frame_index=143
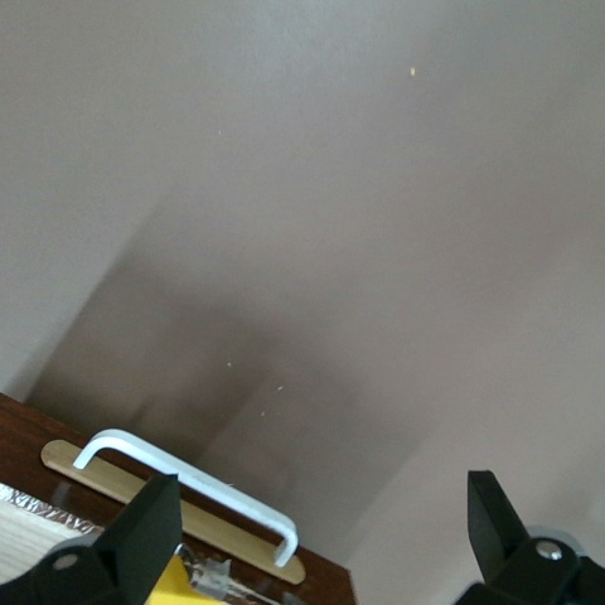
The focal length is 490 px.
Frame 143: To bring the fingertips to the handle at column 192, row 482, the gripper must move 10.0 centimetres left, 8.0 centimetres down and 15.9 centimetres forward.
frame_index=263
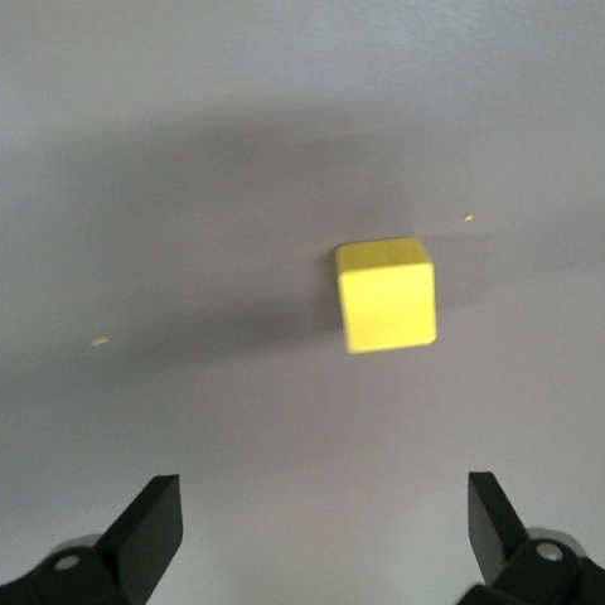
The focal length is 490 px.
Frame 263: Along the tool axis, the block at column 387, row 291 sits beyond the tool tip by 9.8 centimetres.
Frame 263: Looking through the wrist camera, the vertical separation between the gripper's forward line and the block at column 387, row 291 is 5.5 centimetres up.
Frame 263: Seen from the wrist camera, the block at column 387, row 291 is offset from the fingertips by 2.7 centimetres right.
